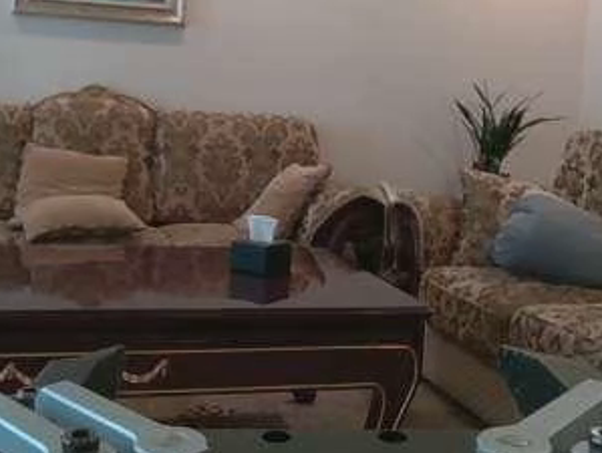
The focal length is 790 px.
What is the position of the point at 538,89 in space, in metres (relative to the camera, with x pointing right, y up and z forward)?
(1.299, 0.754, 4.331)

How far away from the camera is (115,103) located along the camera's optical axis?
3.542 meters

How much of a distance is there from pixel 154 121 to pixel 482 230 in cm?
159.9

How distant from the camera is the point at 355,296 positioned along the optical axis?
1972 mm

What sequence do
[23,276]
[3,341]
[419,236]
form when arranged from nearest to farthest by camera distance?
[3,341]
[23,276]
[419,236]

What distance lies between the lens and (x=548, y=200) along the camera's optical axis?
2.531 m

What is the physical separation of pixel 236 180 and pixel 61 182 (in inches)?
30.43

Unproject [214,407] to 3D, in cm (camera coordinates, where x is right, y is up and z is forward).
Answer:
(-27.8, -57.5, 254.4)

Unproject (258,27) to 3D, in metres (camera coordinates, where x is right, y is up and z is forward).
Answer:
(-0.213, 0.994, 3.881)

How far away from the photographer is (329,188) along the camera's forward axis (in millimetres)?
3233

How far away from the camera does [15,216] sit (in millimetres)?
3228

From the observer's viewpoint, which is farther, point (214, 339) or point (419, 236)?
point (419, 236)

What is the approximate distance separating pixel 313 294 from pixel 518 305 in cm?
66.3

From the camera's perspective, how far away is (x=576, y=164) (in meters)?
2.998

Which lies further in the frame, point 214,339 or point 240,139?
point 240,139

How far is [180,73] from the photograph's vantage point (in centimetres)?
381.1

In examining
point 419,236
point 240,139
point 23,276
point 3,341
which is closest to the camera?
point 3,341

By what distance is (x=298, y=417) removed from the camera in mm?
2522

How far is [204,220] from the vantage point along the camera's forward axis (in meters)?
3.557

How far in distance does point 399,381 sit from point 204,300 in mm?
520

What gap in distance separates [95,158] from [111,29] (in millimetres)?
701

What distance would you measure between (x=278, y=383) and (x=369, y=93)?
2476 mm
